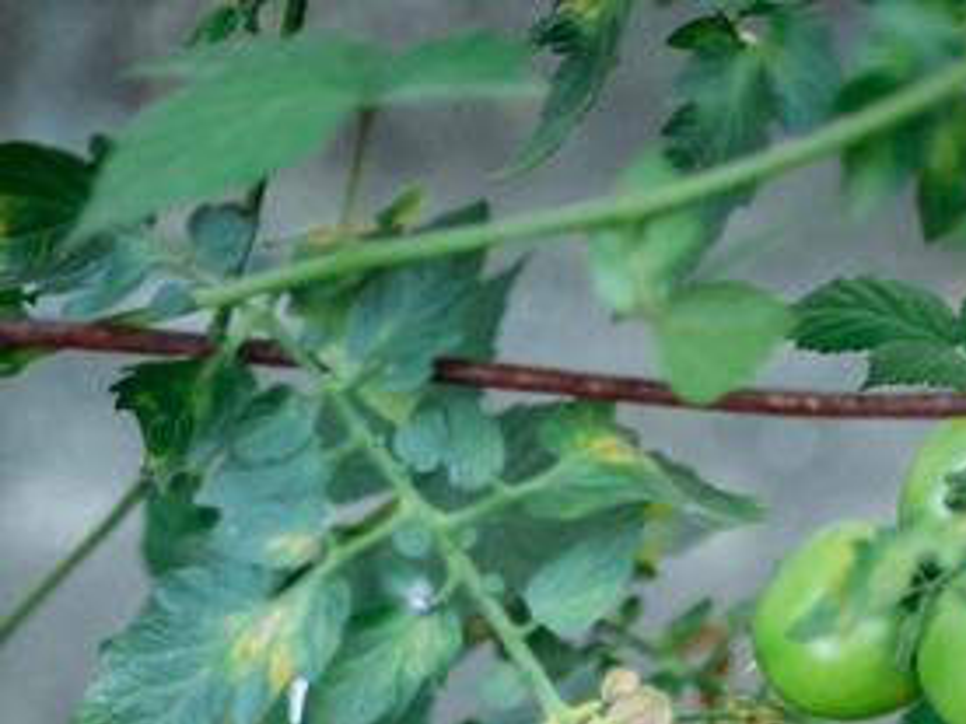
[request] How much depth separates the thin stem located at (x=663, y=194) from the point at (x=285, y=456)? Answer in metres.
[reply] about 0.18 m
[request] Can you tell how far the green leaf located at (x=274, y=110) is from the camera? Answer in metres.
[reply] about 1.11 m
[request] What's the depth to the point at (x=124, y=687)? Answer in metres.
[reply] about 1.29 m
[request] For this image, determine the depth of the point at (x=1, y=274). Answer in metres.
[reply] about 1.30 m
